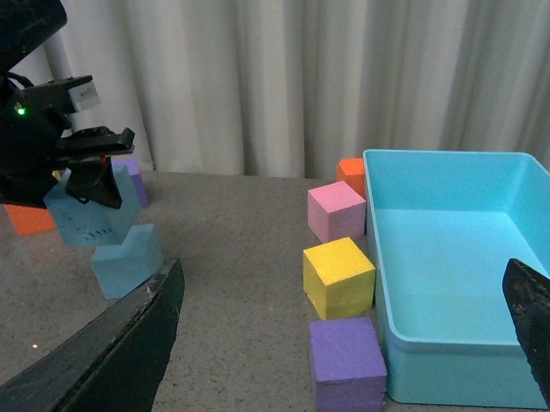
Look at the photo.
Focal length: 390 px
Relative to the gripper, is the purple cube at (347, 367) on the left? Answer: no
Does the blue block at (123, 265) lie left or right of the jaws? Answer in a sentence. Answer: To line up with the blue block at (123, 265), the gripper must shift left.
In the camera on the hand, the purple cube at (347, 367) is how much up or down from the gripper center line (cm)? Answer in a sentence. Answer: To line the gripper up with the purple cube at (347, 367) in its own frame, it must move 22.1 cm down.
What's the approach-axis offset to the purple cube at (347, 367) from the fingertips (cm)? Answer in a sentence. Answer: In the pointing direction, the distance still to close between the jaws and the purple cube at (347, 367) is 12.3 cm.
